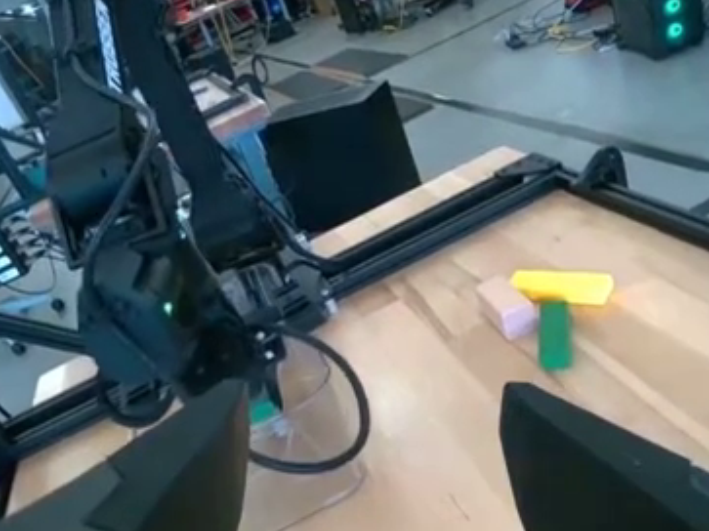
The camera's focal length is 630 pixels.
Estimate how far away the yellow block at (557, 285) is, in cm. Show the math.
Actual span ≈ 8.9 cm
Edge pixels: (510, 281), (611, 290)
Span in pixels = √((611 − 510)² + (290 − 281)²) = 101 px
Depth = focal length × actual span / span in pixels = 630 × 8.9 / 101 = 55.5 cm
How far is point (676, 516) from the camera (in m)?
0.061
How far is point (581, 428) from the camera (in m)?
0.083
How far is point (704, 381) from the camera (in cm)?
44.3
